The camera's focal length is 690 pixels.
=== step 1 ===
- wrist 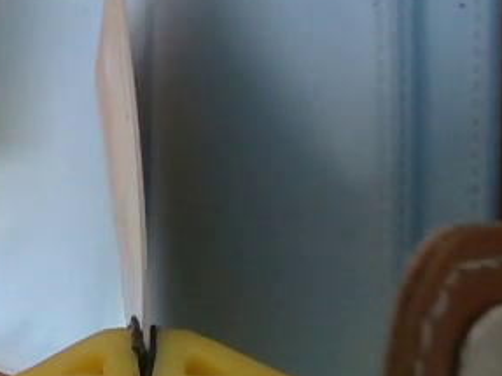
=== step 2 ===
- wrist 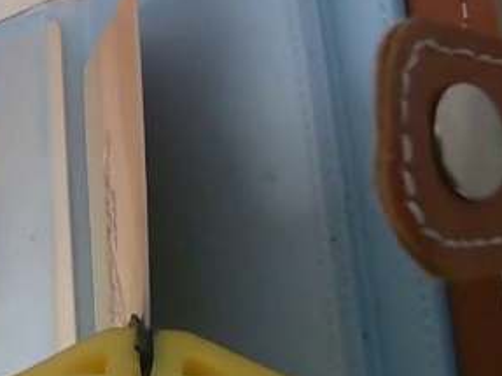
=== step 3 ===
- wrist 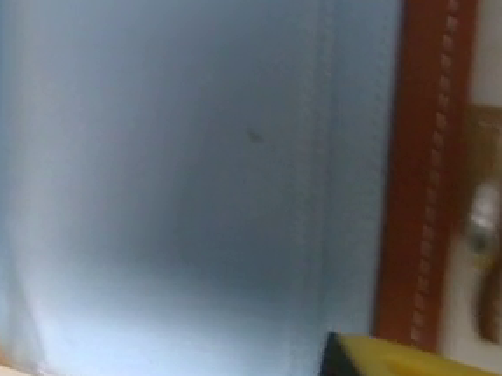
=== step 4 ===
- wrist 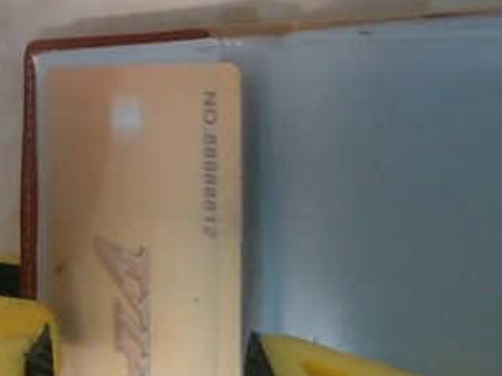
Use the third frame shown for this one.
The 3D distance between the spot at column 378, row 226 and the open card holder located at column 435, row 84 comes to 2.4 centimetres.
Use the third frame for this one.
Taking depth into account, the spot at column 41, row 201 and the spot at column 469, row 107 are 7.4 centimetres apart.
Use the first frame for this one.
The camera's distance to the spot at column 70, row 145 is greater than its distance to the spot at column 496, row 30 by 5.7 centimetres.
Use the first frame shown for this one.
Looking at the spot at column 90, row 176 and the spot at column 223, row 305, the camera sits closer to the spot at column 223, row 305.
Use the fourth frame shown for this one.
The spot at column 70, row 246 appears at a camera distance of 14.5 centimetres.
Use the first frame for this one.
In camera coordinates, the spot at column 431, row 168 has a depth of 9.7 centimetres.
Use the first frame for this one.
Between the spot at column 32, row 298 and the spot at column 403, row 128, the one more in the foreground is the spot at column 403, row 128.
